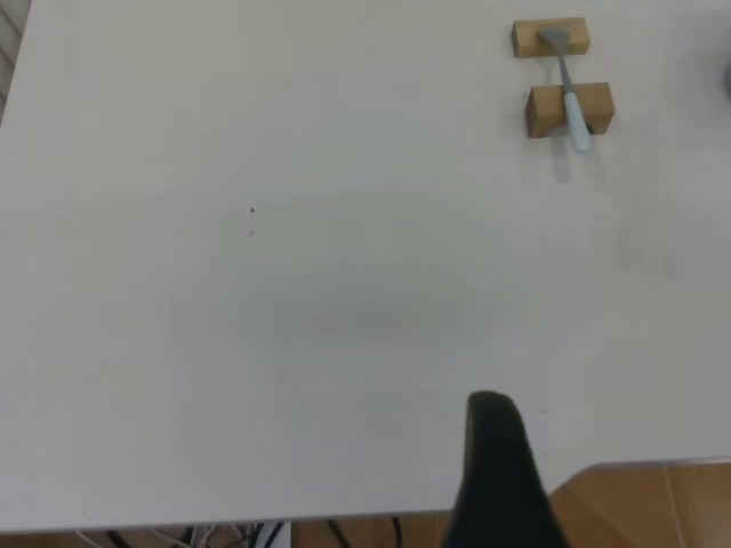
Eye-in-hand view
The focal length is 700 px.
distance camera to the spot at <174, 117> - 57.6 cm.
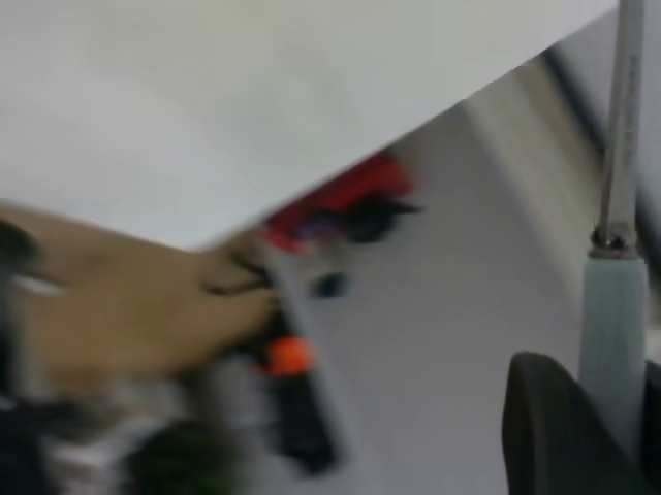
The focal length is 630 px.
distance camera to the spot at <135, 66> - 43.7 cm.
